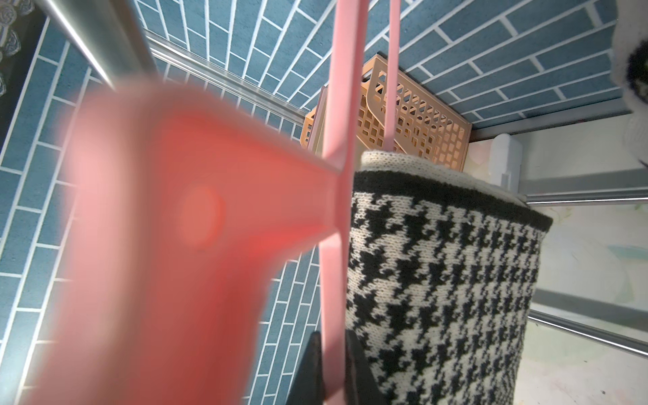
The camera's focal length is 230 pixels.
**Question:** What is the direct line distance between the surface at (437, 386) and the surface at (458, 139)? Use mm.
**Answer:** 466 mm

**Question:** Which one's further back, the surface at (504, 314) or the surface at (260, 47)?
**Answer:** The surface at (260, 47)

**Question:** does the surface at (541, 80) sit further than 800 mm away from the lens
True or false?
**Answer:** False

**Question:** Say the depth of the surface at (458, 139). Use mm.
**Answer:** 481 mm

**Question:** camera to the surface at (388, 191) distance pls
Use mm.
**Answer:** 129 mm

